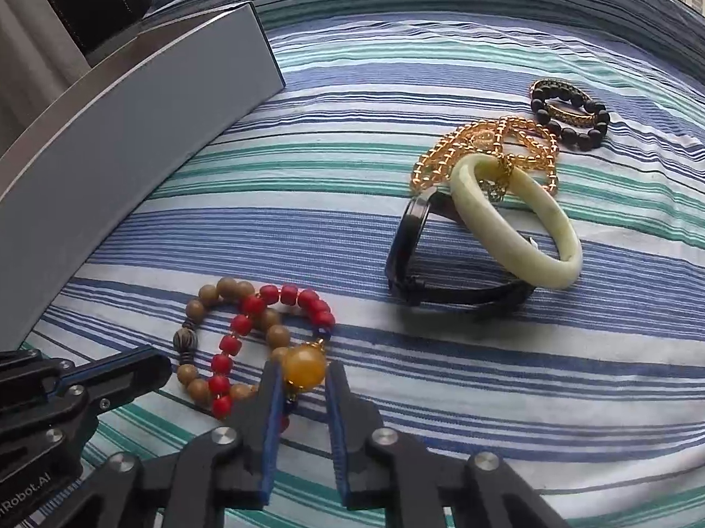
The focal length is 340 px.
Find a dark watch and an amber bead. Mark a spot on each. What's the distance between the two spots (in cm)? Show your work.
Dark watch: at (502, 297), depth ≈ 12.4 cm
Amber bead: at (305, 361), depth ≈ 12.9 cm
Gap in the image plane ≈ 8.7 cm
Depth gap = 12.9 − 12.4 = 0.5 cm
Straight-line distance = √(gap in the image plane² + depth gap²) = √(8.7² + 0.5²) = 8.7 cm
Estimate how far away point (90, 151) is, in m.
0.204
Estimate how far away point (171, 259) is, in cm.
21.1
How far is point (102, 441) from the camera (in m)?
0.156
